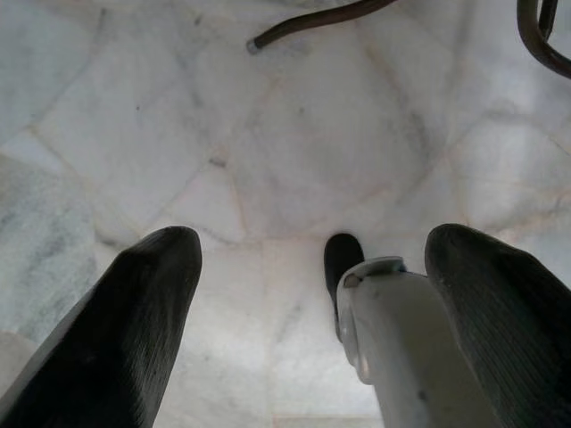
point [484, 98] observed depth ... 0.645 metres
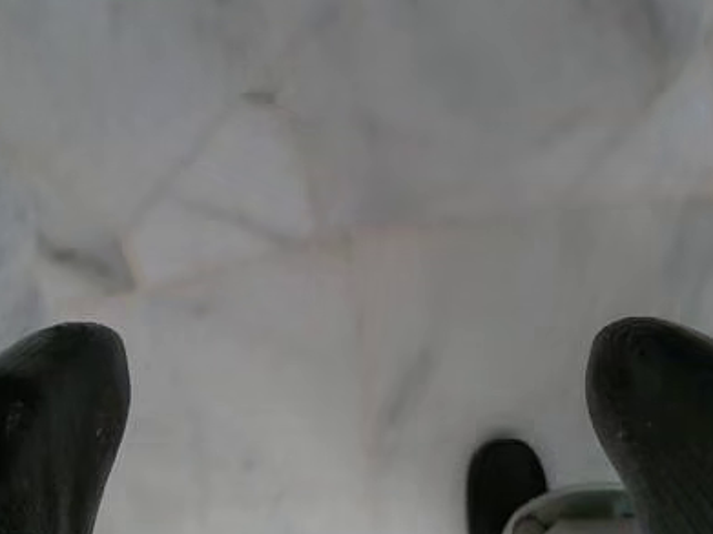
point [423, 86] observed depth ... 0.726 metres
